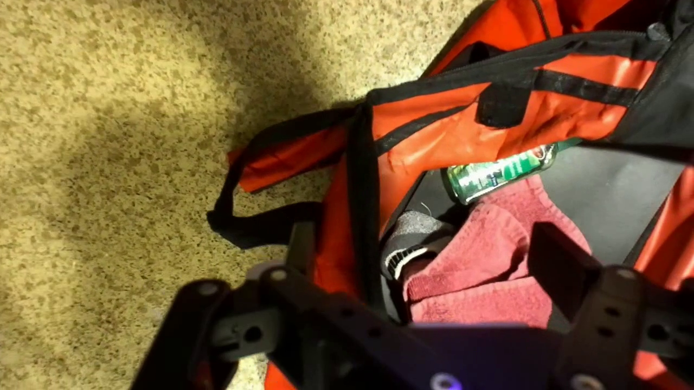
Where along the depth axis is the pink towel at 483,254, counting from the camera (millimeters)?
316 mm.
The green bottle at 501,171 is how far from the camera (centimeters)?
33.3 cm.
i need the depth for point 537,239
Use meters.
0.155 m.
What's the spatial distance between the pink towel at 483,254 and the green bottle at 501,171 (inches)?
2.9 in.
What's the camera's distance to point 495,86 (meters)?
0.304 m.
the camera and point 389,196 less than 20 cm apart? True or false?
False.
